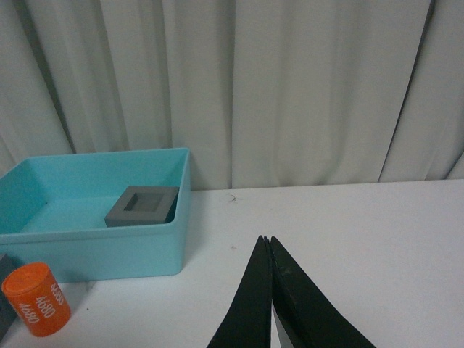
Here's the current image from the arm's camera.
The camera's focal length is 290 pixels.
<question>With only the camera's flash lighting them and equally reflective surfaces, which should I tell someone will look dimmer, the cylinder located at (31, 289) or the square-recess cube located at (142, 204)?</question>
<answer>the square-recess cube</answer>
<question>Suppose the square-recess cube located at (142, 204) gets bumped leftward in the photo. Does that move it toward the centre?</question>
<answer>no</answer>
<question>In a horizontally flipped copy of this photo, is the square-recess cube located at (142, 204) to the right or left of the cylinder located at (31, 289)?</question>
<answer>left</answer>
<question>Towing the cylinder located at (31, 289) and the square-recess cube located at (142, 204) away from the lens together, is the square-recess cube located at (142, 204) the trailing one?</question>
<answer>no</answer>
